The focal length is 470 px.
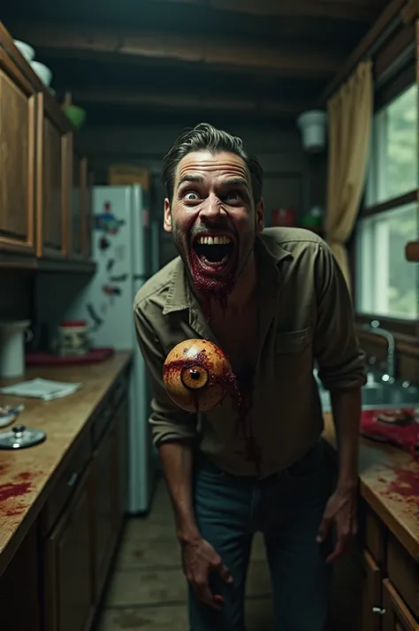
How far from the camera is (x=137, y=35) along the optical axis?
57.0 inches

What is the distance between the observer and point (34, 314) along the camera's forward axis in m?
2.40

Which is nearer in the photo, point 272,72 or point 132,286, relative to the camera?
point 272,72

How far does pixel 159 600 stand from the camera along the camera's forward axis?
4.87 feet

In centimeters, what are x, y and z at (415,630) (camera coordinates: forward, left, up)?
(69, -30, -46)

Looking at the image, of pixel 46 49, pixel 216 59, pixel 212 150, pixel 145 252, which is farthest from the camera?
pixel 145 252

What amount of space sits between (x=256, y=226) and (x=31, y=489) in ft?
2.19

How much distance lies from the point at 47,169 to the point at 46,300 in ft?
2.89

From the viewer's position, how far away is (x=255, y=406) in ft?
2.24

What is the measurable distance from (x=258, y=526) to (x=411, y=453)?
35cm

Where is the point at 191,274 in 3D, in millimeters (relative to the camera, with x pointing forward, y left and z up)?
(380, 15, 33)

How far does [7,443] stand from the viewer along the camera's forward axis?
1020 mm

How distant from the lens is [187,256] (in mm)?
379

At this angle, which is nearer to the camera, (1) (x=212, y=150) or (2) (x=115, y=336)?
(1) (x=212, y=150)

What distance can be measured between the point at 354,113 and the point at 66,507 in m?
1.43

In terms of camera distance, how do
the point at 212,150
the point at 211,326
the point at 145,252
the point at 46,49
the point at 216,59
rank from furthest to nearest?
the point at 145,252, the point at 46,49, the point at 216,59, the point at 211,326, the point at 212,150

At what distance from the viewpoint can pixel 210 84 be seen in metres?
0.74

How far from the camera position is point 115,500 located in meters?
1.85

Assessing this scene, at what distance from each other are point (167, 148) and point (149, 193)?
916mm

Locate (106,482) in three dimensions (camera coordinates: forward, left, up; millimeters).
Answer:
(1684, 365, -591)

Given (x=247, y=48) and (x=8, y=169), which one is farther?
(x=8, y=169)

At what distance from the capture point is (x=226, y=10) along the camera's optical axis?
1176 mm

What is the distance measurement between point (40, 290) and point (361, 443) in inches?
74.4
